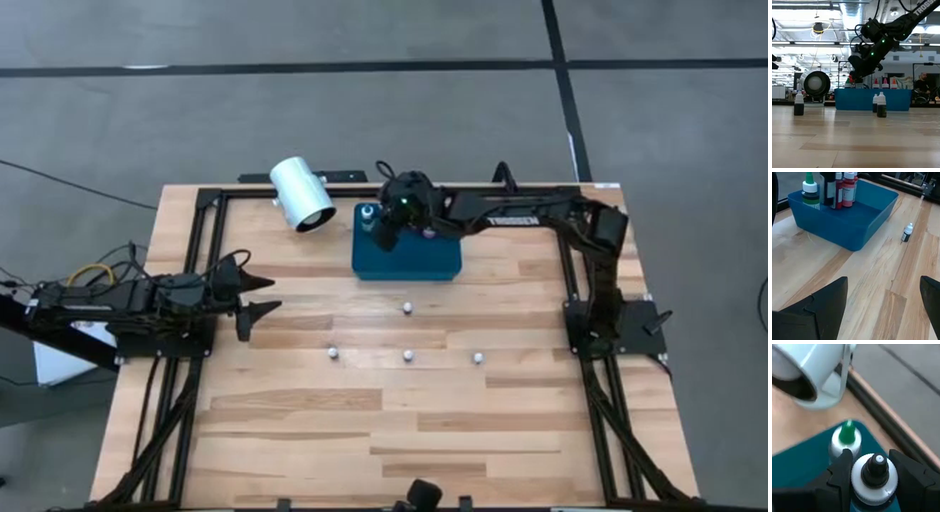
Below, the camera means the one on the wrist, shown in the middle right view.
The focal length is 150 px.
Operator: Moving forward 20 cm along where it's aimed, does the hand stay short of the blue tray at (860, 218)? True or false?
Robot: True.
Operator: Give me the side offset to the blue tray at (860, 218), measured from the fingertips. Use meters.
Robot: 0.04 m to the left.
